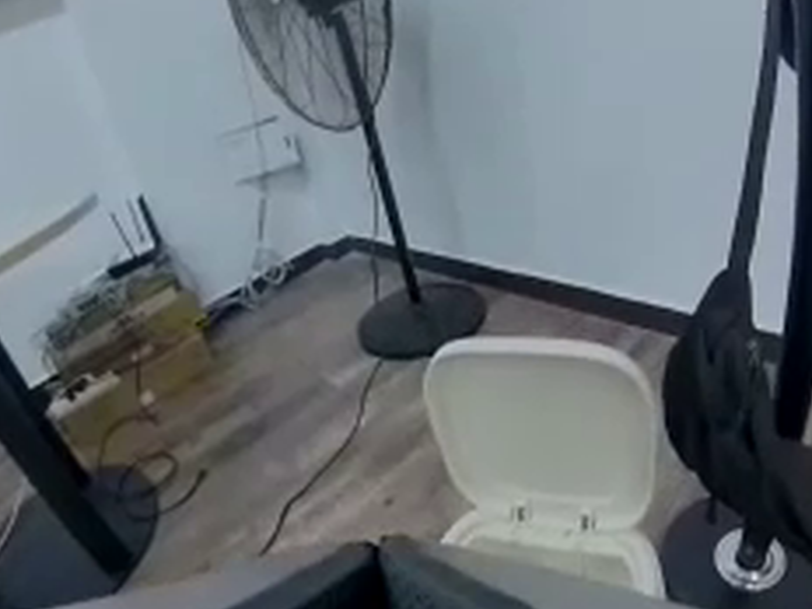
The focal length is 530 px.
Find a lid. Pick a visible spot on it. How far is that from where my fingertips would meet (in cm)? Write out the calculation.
Where the fingertips would meet: at (341, 525), depth ≈ 10.7 cm
Lid: at (547, 425), depth ≈ 42.6 cm
Forward = object depth - fingertip depth = 42.6 - 10.7 = 31.9 cm
Right of the fingertips ≈ 15.2 cm
Down from the fingertips ≈ 7.3 cm
Total distance = sqrt(forward^2 + right^2 + down^2) = sqrt(31.9^2 + 15.2^2 + 7.3^2) = 36.1 cm
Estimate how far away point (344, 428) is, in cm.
137.0
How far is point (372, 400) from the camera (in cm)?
144.2
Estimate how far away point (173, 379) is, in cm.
179.9
